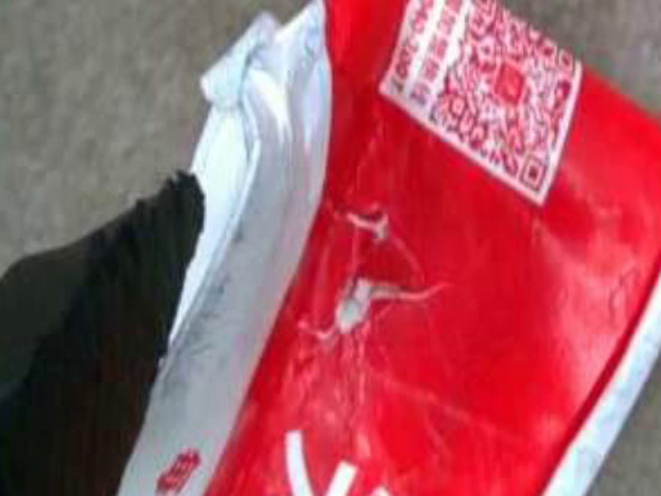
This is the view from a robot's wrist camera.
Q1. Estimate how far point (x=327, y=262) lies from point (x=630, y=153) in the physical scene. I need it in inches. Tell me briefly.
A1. Around 2.5 in.

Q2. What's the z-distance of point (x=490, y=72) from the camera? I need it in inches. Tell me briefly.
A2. 5.5 in or so.

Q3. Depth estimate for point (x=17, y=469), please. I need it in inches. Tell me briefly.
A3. The depth is 3.1 in.

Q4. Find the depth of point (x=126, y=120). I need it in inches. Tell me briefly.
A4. Point (x=126, y=120) sits about 7.1 in away.

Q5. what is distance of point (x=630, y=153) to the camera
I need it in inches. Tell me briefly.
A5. Its depth is about 5.5 in.

